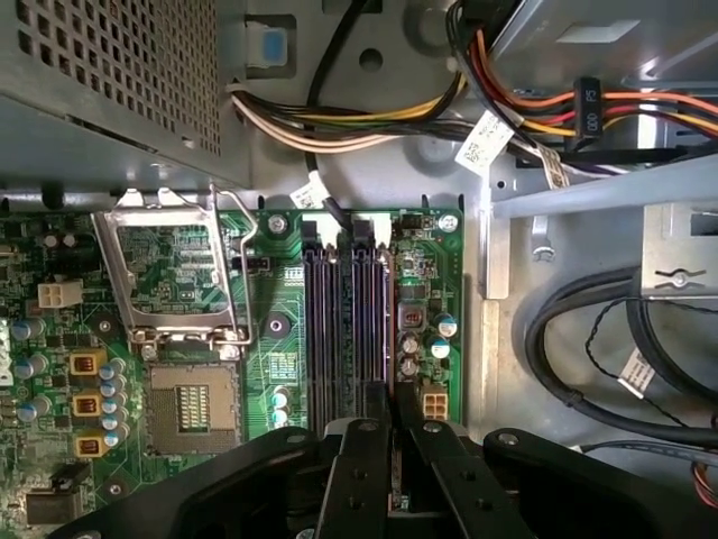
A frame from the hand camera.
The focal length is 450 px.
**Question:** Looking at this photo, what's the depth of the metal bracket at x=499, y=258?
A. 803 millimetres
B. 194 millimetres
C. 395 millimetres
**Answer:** B

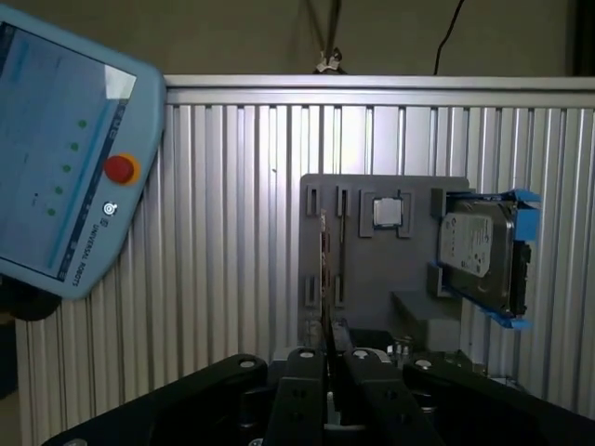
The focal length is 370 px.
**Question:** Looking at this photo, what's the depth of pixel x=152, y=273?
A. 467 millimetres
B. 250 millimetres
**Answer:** A

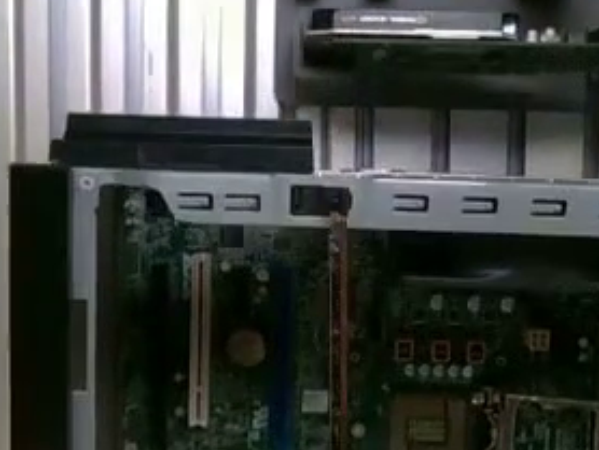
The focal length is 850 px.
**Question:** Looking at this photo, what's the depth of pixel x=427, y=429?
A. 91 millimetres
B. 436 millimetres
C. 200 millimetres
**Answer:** B

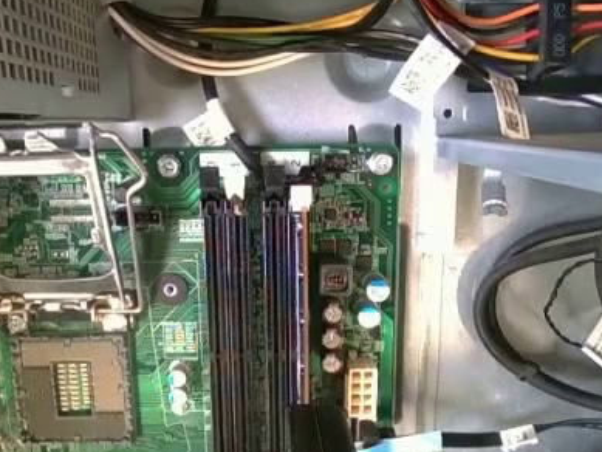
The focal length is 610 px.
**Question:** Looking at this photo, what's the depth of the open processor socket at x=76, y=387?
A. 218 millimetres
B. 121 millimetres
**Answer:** A

